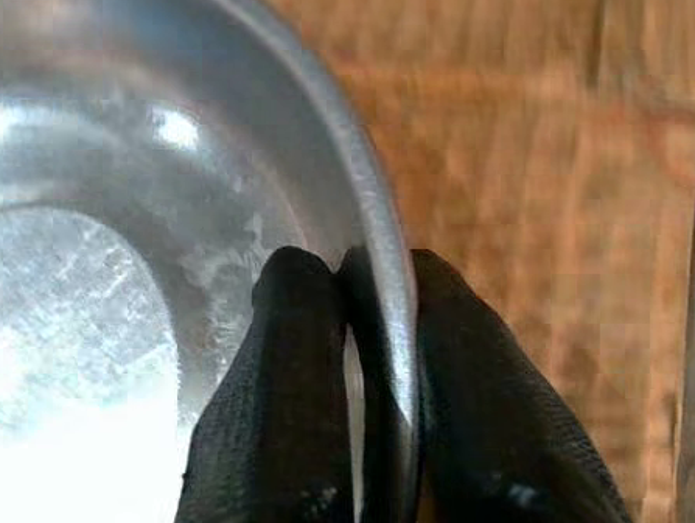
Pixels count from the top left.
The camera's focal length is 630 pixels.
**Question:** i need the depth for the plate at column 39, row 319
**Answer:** about 131 mm

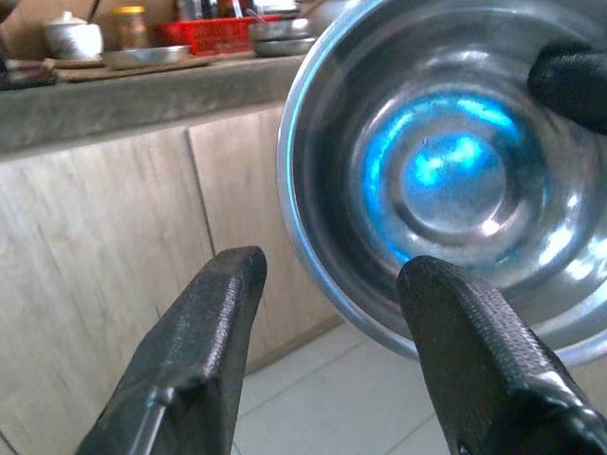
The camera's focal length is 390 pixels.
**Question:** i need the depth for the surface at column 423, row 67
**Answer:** about 142 mm

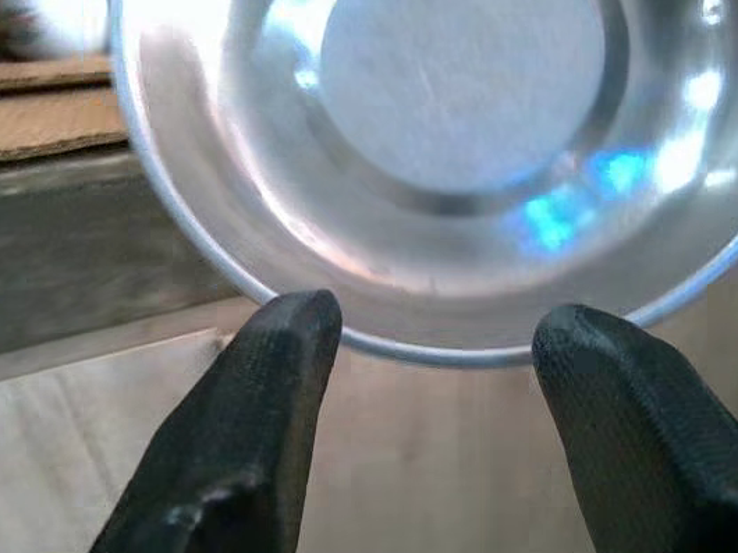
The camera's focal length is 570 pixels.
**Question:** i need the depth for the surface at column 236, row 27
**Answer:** about 159 mm

